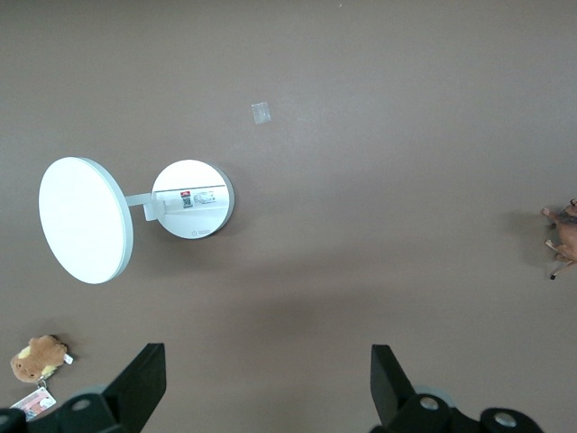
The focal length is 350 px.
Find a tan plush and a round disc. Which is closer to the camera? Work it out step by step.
Tan plush: at (38, 356), depth ≈ 56.0 cm
Round disc: at (86, 219), depth ≈ 31.2 cm
Comparison: 31.2 < 56.0
Answer: round disc
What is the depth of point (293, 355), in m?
0.573
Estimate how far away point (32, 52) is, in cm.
53.4
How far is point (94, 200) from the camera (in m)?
0.301
